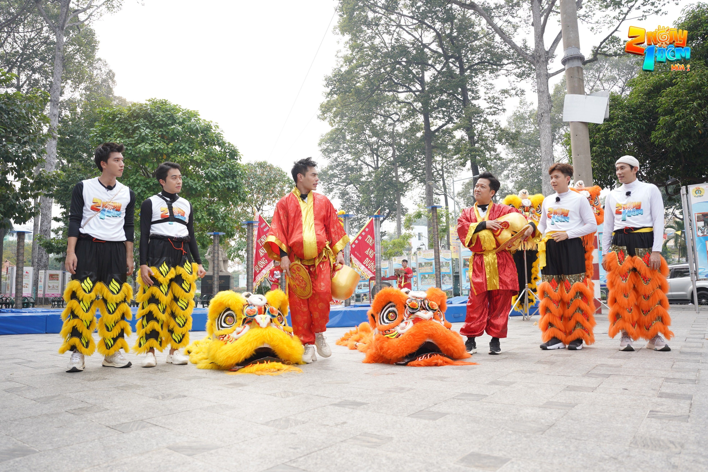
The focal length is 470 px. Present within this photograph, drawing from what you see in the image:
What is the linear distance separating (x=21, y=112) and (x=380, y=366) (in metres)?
7.87

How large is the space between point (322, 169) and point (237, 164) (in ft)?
75.9

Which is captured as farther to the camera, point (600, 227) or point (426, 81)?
point (426, 81)

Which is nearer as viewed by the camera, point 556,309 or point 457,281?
point 556,309

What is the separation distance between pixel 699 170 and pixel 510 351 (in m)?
9.92

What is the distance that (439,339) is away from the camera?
12.1 ft

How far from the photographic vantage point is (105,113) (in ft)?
50.4

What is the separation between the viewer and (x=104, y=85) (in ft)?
88.5

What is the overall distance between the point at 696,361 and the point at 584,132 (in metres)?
5.54

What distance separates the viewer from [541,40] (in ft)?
46.8

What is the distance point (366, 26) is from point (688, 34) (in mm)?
15539

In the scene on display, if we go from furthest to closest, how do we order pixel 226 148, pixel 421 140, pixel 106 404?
pixel 421 140 > pixel 226 148 > pixel 106 404

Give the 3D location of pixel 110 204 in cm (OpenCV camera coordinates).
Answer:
(-199, -26, 384)

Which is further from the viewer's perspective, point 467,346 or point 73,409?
point 467,346

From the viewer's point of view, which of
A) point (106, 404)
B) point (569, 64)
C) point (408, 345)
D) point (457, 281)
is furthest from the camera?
point (457, 281)

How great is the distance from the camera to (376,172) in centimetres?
3284

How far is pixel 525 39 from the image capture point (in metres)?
21.1

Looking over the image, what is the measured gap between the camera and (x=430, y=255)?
2339 centimetres

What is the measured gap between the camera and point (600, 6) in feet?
51.4

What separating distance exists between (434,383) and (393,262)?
82.6ft

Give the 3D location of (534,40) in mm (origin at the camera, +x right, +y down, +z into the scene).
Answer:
(5540, -5975, 14383)

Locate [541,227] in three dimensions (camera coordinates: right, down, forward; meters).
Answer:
(1.84, -0.08, 4.61)

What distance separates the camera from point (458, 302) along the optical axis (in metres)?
9.10
